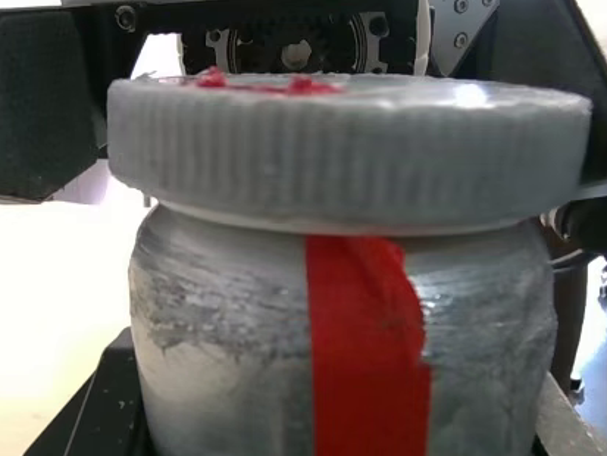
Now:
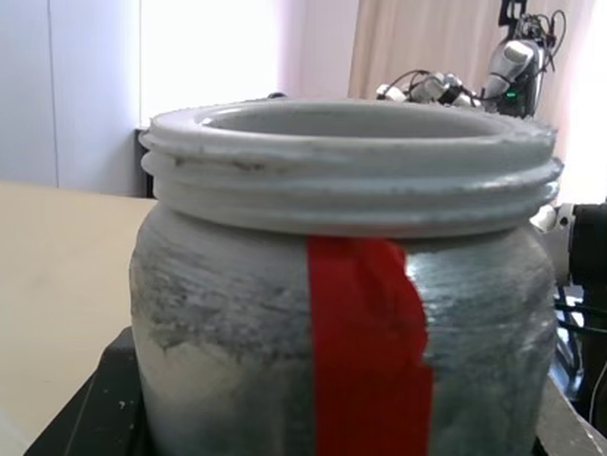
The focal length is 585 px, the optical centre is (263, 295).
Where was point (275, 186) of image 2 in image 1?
moved
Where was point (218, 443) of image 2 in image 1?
on the gripper
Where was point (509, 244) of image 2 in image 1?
on the gripper
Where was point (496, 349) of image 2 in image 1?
on the gripper
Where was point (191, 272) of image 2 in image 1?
moved
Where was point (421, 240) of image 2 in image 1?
on the gripper
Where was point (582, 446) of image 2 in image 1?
on the gripper
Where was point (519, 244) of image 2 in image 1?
on the gripper
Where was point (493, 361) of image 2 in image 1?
on the gripper
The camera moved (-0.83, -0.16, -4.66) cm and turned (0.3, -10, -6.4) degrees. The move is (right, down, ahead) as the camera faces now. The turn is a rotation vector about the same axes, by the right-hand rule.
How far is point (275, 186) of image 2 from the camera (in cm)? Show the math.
Match in image 1: it moved, so can't triangulate
Estimated depth ~ 5.5 cm
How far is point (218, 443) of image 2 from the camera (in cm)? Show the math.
Match in image 1: it moves with the camera, so can't triangulate
Estimated depth ~ 5.9 cm
